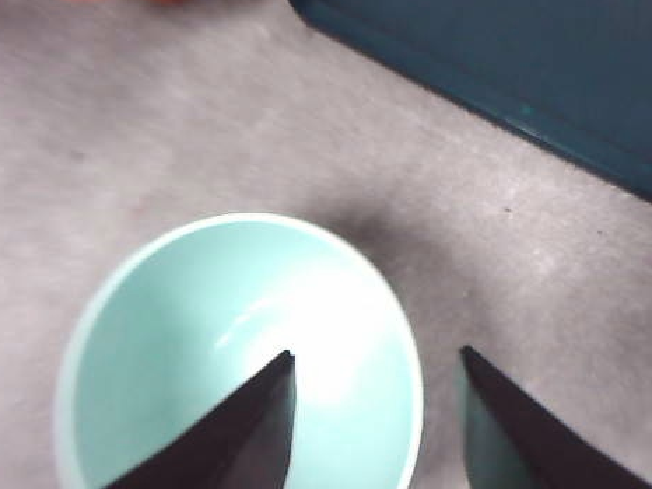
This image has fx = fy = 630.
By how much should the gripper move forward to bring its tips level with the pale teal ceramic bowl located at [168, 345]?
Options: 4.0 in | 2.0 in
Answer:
4.0 in
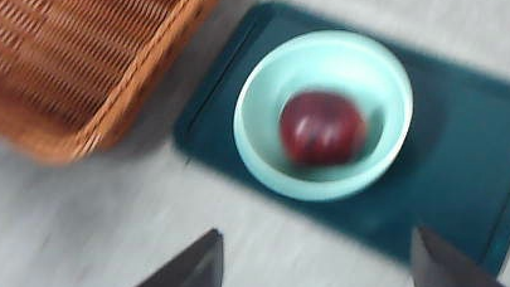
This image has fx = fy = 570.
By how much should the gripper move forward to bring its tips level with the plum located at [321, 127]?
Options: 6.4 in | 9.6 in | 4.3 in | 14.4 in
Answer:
9.6 in
